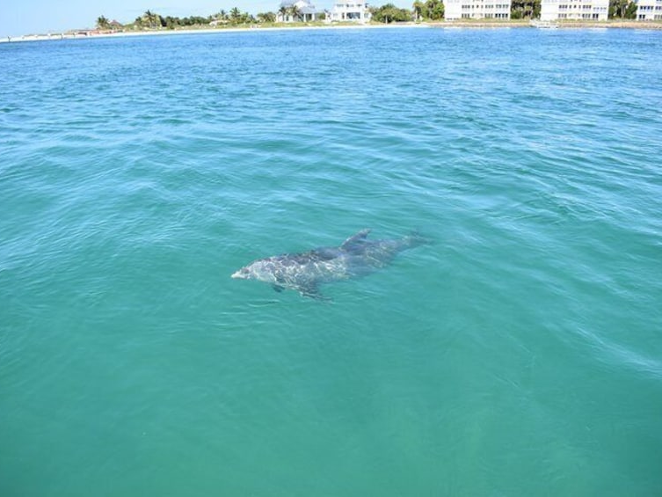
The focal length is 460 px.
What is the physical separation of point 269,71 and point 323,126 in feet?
96.6

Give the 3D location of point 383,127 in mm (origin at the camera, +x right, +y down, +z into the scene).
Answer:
(3158, -7244, 27586)

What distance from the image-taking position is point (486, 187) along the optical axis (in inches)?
721

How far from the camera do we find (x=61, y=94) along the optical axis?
42063 mm

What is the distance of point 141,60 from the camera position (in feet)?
242

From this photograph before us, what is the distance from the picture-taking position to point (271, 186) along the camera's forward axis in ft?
62.7

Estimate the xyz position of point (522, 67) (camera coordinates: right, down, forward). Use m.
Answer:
(21.93, -20.71, 52.33)

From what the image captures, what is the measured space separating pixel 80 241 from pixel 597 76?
47662 millimetres

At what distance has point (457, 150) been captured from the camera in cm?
2278

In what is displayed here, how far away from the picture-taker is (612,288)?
12051 mm

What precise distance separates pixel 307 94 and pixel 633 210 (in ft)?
92.0

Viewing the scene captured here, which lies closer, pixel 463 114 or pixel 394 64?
pixel 463 114

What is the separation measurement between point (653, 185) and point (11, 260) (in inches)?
911

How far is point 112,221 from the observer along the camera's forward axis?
54.8 feet

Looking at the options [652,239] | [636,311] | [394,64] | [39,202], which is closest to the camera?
[636,311]

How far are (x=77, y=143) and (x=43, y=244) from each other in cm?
1309

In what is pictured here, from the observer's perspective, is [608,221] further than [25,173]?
No

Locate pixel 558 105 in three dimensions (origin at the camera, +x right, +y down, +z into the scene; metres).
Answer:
(15.87, -9.92, 31.80)

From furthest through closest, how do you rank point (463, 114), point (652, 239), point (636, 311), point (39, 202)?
point (463, 114)
point (39, 202)
point (652, 239)
point (636, 311)

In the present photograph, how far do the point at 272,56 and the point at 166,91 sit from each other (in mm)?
35027

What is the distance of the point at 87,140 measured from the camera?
26.6 m

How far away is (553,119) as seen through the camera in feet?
93.3

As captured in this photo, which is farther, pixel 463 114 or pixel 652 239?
pixel 463 114
